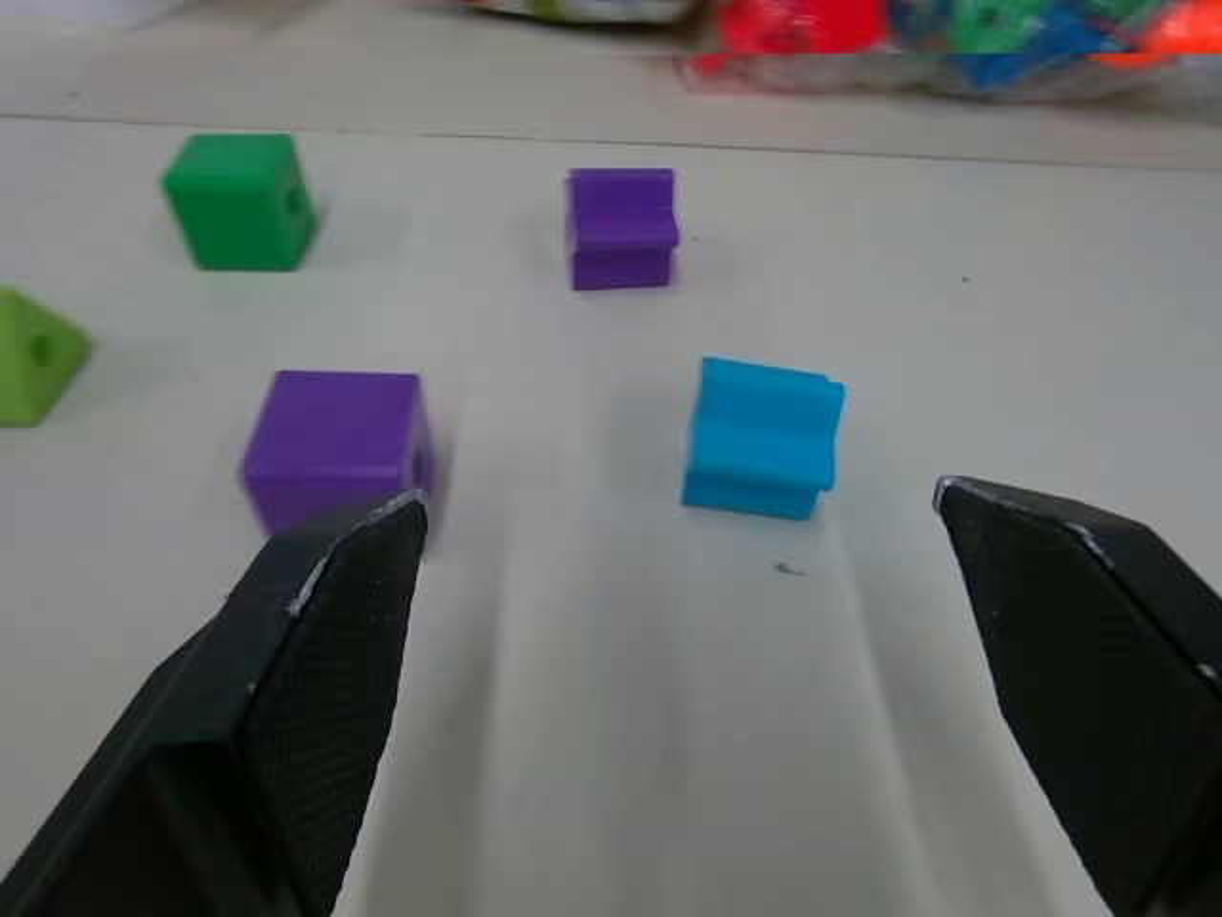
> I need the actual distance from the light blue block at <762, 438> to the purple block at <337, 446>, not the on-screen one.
Around 0.087 meters
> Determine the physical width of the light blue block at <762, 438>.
Around 0.031 meters
